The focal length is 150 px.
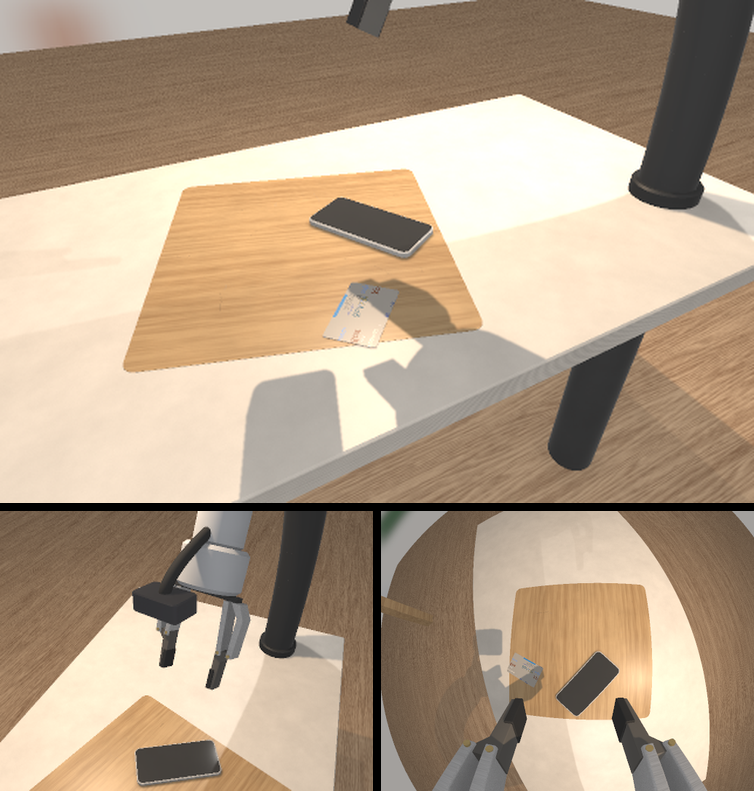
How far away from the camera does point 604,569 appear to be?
14.43 inches

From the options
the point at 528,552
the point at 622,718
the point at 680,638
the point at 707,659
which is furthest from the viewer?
the point at 707,659

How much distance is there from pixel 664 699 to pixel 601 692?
166mm

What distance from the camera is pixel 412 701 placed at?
119.9 cm

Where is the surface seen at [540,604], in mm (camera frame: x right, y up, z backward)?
(-71, 122, -379)

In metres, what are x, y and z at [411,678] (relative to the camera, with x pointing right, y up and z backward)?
(-2.055, -0.369, -1.232)

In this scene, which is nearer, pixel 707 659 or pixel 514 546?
pixel 514 546

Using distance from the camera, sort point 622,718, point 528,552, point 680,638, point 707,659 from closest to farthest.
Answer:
1. point 622,718
2. point 680,638
3. point 528,552
4. point 707,659

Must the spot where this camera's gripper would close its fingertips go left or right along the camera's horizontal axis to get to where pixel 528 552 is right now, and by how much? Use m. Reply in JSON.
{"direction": "left", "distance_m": 0.126}

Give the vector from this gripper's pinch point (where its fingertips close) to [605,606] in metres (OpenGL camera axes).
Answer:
(0.092, 0.153, -0.243)

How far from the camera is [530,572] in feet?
1.302

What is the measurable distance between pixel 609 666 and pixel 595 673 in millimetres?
36

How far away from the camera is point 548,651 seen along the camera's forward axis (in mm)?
362

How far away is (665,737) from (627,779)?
158 millimetres

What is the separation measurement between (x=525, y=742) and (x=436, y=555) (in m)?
2.884

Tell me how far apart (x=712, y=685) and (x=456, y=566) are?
2787 millimetres

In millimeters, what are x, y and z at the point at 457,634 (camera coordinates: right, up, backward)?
(-1010, 157, -1142)

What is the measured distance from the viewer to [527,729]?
1.145ft

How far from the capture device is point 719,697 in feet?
2.512

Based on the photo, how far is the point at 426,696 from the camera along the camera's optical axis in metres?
1.154

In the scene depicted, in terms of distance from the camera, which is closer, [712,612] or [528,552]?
[528,552]

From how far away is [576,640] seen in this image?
356 millimetres

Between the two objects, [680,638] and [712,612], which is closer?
[680,638]

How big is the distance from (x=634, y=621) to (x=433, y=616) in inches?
75.94

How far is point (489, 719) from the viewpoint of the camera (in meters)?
1.009

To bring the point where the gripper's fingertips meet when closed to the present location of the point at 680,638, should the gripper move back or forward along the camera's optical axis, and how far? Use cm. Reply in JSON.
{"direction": "forward", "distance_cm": 20.8}

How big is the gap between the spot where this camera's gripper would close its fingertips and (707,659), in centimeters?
128.2
